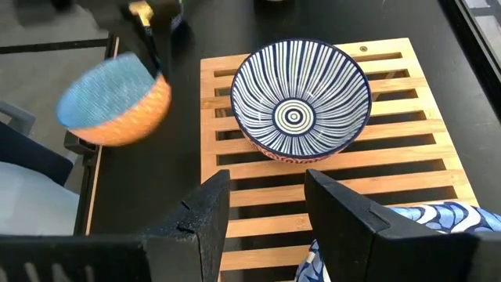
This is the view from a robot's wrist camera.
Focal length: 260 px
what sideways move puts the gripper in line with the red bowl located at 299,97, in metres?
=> Best guess: 0.039 metres right.
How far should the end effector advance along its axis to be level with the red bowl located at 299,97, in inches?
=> I'd say 6.4 inches.
